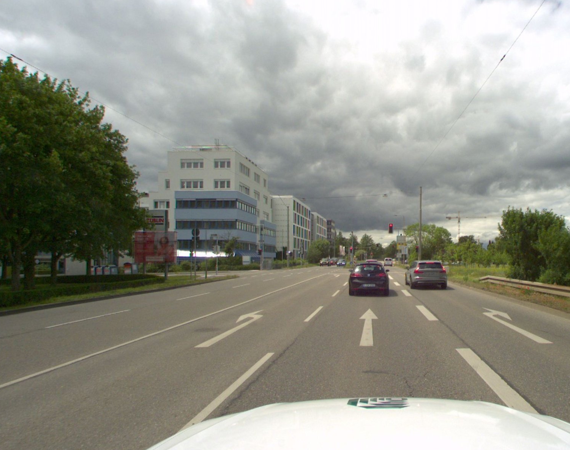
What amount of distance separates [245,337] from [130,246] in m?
38.2

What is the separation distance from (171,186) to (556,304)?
71.7 metres

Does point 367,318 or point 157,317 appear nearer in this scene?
point 367,318

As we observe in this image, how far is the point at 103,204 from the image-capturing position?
2524 centimetres

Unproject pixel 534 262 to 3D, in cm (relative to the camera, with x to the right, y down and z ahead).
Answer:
(1062, 151, 1371)

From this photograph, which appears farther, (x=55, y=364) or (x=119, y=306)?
(x=119, y=306)

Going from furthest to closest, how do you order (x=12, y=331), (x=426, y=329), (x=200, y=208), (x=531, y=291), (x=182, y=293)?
(x=200, y=208) → (x=182, y=293) → (x=531, y=291) → (x=12, y=331) → (x=426, y=329)

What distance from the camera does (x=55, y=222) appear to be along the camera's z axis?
24.9m

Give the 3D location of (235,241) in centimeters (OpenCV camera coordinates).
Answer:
(-712, 269, 6138)

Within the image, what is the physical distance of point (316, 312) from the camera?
1071 cm

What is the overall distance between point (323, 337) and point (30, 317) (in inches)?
388

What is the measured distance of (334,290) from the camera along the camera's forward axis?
59.1ft

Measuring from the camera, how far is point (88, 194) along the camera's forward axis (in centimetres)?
2427

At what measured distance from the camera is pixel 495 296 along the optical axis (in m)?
12.7

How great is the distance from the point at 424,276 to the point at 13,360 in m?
14.8

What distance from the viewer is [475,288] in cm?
1572

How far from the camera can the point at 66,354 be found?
7.09 metres

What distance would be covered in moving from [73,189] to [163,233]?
12818mm

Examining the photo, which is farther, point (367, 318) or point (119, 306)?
point (119, 306)

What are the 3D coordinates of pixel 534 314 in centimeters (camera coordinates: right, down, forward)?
(646, 227, 826)

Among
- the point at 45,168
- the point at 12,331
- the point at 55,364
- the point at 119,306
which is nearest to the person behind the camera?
the point at 55,364

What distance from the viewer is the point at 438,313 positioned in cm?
920

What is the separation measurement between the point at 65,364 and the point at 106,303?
34.3 ft
